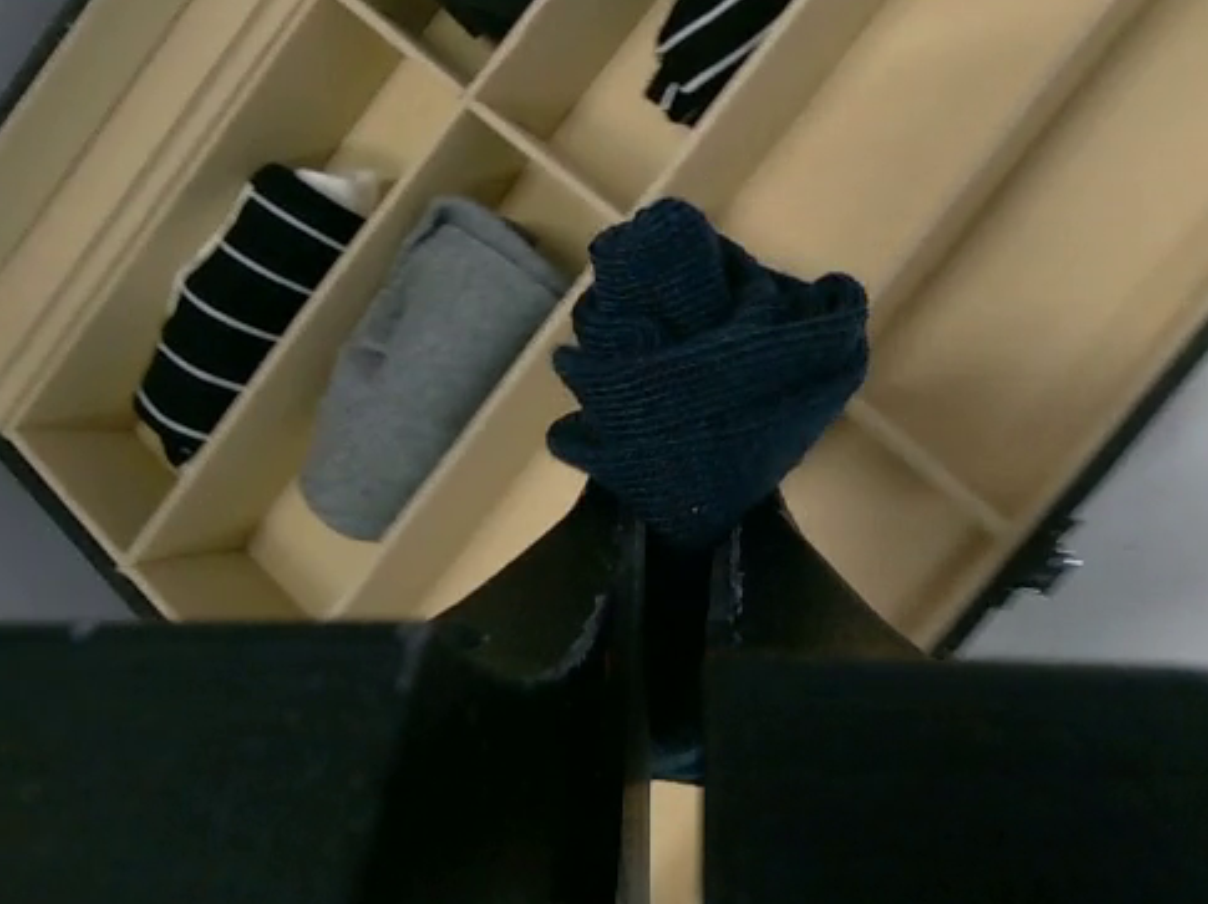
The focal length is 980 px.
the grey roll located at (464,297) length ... 0.09 m
